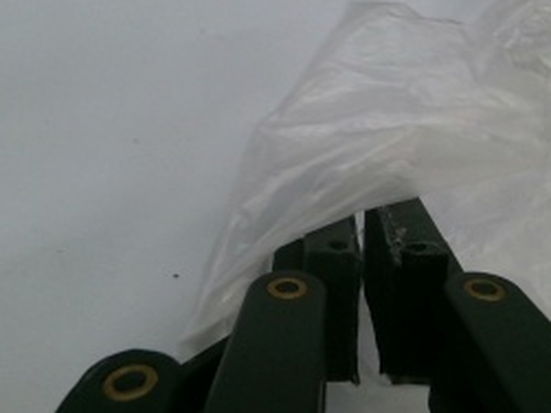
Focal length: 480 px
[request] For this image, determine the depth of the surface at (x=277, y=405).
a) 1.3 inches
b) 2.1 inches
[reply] b)
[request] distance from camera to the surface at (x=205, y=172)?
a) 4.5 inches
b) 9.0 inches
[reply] a)
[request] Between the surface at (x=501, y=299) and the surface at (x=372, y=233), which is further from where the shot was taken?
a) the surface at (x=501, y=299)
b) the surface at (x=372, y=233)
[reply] b)
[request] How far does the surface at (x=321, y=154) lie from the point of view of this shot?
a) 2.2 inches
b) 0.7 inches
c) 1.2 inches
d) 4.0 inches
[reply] d)
